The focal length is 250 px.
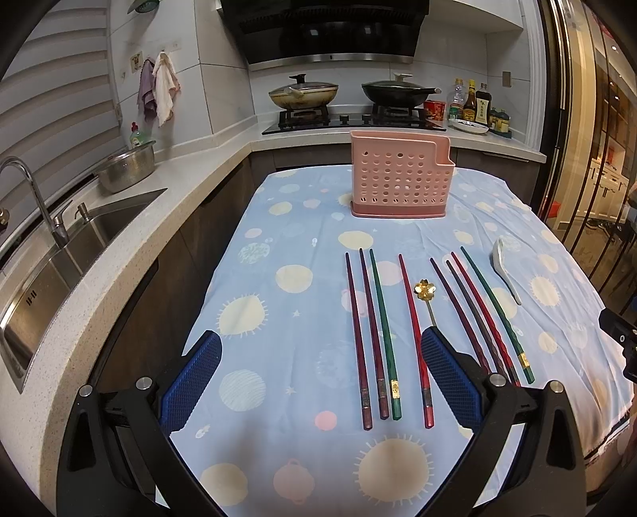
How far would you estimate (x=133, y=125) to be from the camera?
0.683m

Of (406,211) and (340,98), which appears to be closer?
(406,211)

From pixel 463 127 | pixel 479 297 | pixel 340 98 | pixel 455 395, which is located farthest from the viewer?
pixel 340 98

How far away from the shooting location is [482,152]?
761 millimetres

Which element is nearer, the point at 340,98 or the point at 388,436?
the point at 388,436

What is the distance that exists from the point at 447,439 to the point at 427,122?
45.35 inches

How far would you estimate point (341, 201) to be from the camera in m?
0.484

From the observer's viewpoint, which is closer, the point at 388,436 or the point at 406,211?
the point at 388,436

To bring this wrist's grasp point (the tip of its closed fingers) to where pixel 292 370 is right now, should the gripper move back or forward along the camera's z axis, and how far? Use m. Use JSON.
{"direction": "forward", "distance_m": 0.095}

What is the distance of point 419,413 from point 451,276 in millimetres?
195

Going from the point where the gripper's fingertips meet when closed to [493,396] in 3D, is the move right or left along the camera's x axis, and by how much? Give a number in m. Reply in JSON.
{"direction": "right", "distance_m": 0.057}

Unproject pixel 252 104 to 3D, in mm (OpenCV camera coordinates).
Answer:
(-384, -891, 1180)

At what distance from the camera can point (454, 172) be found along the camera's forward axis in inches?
22.83

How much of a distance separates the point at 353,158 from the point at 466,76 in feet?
4.520

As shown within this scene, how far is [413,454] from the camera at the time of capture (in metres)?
0.146

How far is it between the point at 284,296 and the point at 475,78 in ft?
5.440

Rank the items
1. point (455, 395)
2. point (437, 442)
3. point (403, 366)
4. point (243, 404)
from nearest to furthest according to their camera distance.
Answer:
point (455, 395) → point (437, 442) → point (243, 404) → point (403, 366)

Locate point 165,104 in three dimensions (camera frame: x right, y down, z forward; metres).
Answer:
(-0.563, -0.566, 0.636)

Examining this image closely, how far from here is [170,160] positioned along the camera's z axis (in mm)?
816

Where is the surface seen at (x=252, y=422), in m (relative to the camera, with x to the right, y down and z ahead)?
(-0.061, 0.151, 0.182)

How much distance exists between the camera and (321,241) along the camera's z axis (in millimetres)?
382

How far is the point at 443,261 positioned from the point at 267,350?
27.0 cm

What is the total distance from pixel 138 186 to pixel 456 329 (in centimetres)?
88.7

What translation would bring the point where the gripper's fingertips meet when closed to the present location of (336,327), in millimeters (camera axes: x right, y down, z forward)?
(20, 41, 131)

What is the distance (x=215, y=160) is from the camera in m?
0.662

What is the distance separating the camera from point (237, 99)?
0.970 m

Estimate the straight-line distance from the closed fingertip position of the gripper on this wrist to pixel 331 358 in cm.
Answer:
12.3
